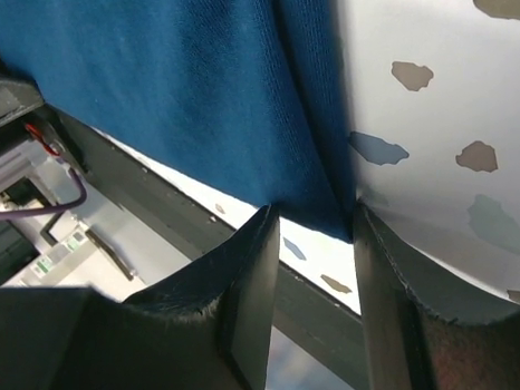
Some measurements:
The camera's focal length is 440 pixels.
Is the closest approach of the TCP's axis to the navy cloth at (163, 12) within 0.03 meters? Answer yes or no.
no
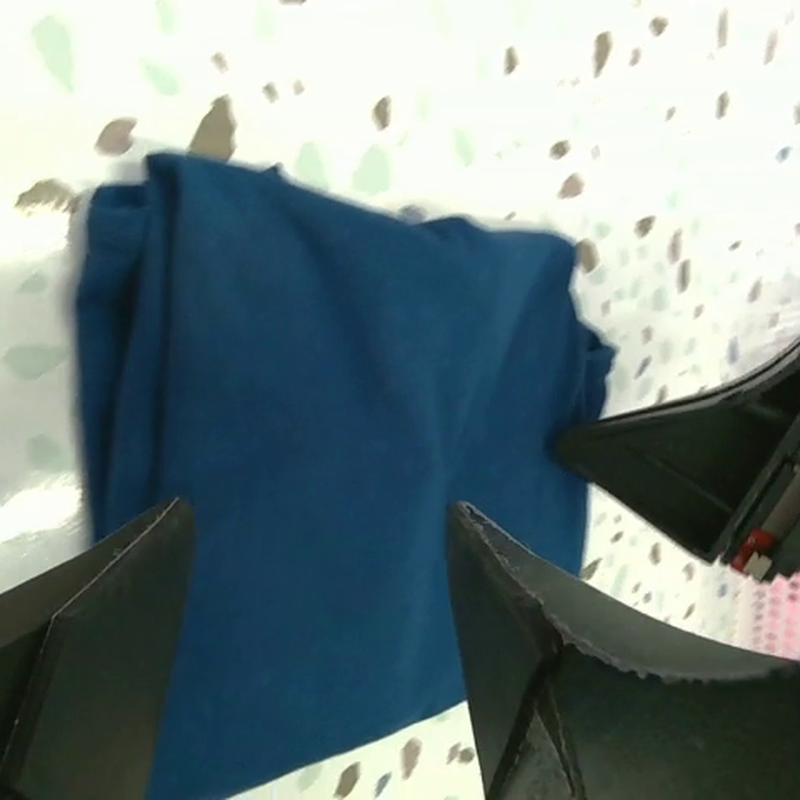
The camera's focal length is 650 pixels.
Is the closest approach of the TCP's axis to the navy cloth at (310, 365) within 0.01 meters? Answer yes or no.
no
